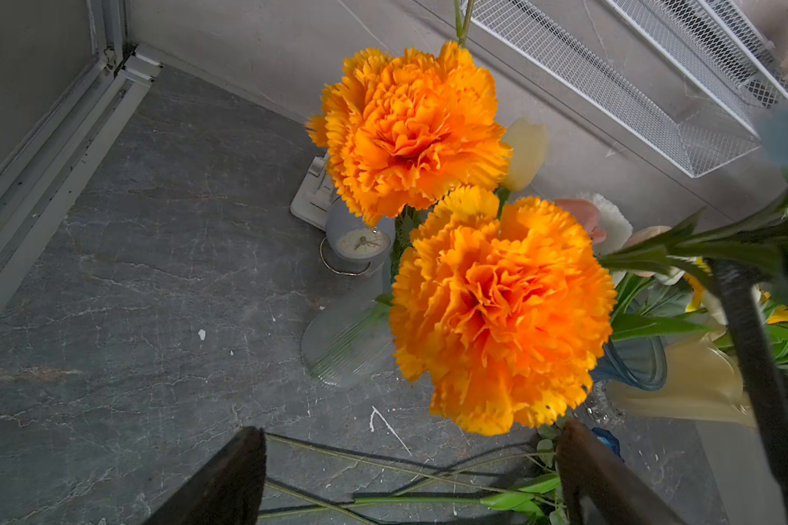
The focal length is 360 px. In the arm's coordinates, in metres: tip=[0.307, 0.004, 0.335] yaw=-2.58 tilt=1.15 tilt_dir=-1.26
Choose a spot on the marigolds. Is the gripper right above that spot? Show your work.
Marigolds: pixel (499, 317)
Spot straight below the gripper: (237, 497)
Gap right in the picture ~ 0.018 m
Gap up in the picture ~ 0.031 m
Picture right, in the arm's axes = (cos(yaw), sin(yaw)) = (cos(-2.58), sin(-2.58)) = (-0.846, -0.533)
Picture up, in the arm's axes = (-sin(yaw), cos(yaw)) = (0.533, -0.846)
Move = gap right * picture right + gap up * picture up = 0.018 * (-0.846, -0.533) + 0.031 * (0.533, -0.846) = (0.001, -0.036) m
Target = tip + move = (0.307, 0.004) + (0.001, -0.036) = (0.308, -0.032) m
Distance to move = sqrt(0.001**2 + (-0.036)**2) = 0.036 m
Lined up (within 0.02 m)? 0.036 >= 0.02, so no
